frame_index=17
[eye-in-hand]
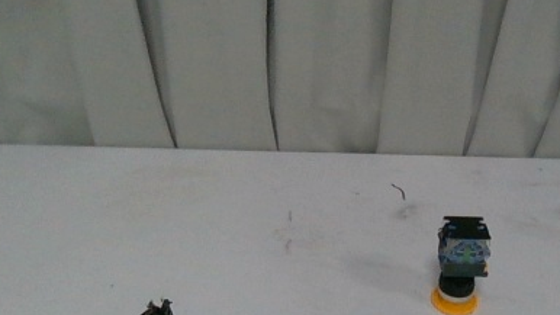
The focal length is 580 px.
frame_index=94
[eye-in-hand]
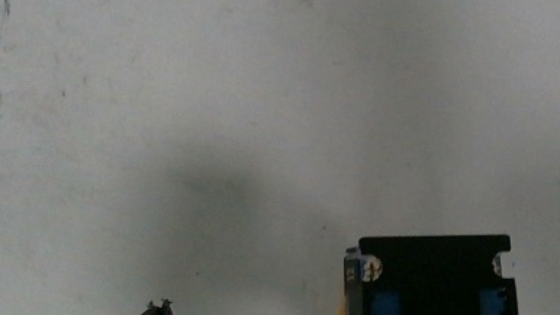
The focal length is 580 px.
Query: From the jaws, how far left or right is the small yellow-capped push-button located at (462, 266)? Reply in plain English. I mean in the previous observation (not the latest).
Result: 78 mm to the right, roughly.
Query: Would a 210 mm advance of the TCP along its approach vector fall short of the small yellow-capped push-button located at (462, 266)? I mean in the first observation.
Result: Yes
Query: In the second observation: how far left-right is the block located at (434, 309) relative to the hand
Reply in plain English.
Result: 8 mm to the right, approximately.
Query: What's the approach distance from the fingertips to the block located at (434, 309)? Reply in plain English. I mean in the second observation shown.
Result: Looks like 12 mm.
